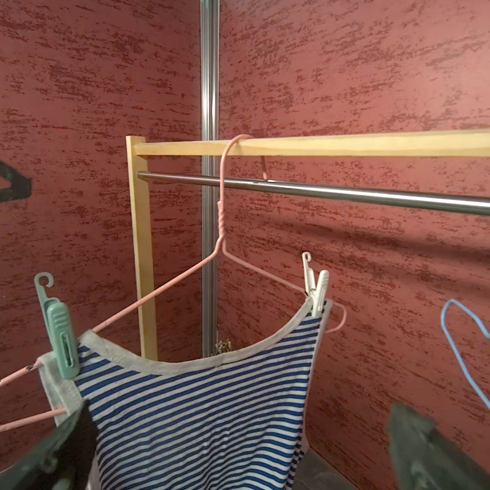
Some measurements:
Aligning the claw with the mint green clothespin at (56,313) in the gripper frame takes 132mm to the left and 44mm down.
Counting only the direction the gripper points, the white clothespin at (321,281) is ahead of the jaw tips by 254mm.
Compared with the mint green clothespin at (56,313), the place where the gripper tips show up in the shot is lower.
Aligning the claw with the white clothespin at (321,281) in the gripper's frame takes 97mm to the right and 104mm down.
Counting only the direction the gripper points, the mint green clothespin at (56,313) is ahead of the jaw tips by 113mm.
